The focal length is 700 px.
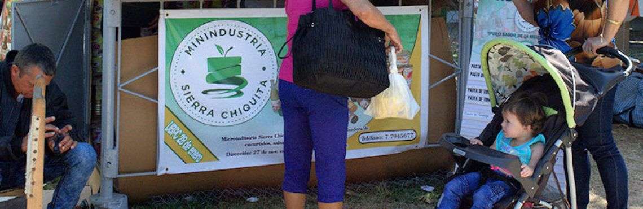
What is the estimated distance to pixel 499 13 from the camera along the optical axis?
5.04 m

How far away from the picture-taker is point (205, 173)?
15.3ft

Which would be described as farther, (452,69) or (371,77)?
(452,69)

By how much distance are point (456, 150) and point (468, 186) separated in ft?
0.68

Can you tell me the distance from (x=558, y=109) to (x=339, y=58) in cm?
123

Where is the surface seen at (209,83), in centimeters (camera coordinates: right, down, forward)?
(-69, -13, 430)

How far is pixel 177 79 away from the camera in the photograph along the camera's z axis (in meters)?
4.23

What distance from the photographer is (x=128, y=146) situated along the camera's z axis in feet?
14.3

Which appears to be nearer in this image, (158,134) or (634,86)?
(158,134)

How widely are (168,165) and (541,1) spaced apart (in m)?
2.44

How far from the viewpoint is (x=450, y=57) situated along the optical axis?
5.02m

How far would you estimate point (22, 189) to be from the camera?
3.84 metres

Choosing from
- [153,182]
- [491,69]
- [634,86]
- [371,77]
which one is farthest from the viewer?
[634,86]

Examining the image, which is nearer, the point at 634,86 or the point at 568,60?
the point at 568,60

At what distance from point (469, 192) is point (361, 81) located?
0.86 m

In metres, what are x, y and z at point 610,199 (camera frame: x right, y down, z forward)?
(1.63, 0.54, 3.94)

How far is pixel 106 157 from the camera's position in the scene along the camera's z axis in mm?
4152

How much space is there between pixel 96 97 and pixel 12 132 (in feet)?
3.67

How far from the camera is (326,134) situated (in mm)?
3367

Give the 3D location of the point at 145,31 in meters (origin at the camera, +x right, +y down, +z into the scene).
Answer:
(-1.19, -0.49, 4.70)

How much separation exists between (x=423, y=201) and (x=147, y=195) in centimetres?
187

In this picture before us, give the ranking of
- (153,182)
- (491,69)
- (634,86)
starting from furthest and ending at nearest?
1. (634,86)
2. (153,182)
3. (491,69)

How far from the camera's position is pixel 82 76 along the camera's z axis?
482 cm
